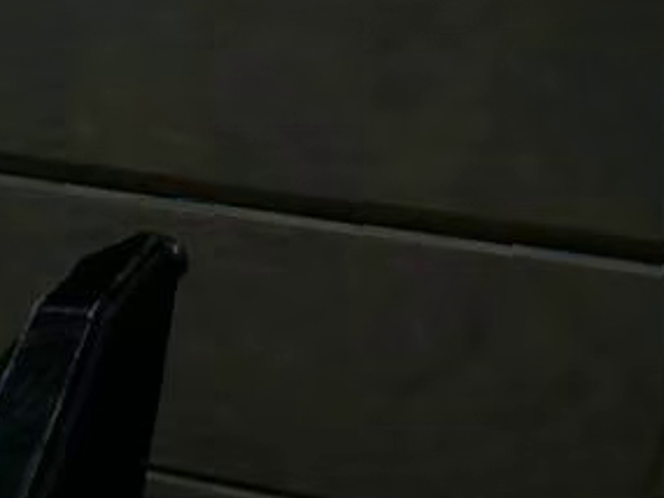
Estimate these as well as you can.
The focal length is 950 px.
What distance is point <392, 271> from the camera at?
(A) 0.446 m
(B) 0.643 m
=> A
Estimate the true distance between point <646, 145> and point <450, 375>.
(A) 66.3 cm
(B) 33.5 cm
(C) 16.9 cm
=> C
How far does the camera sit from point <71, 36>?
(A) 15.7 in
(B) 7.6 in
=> A
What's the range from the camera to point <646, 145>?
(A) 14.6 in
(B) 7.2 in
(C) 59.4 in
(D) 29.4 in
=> A
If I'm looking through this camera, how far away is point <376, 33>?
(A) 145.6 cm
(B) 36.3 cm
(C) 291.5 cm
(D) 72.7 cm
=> B
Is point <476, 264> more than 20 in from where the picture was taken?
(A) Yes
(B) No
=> B
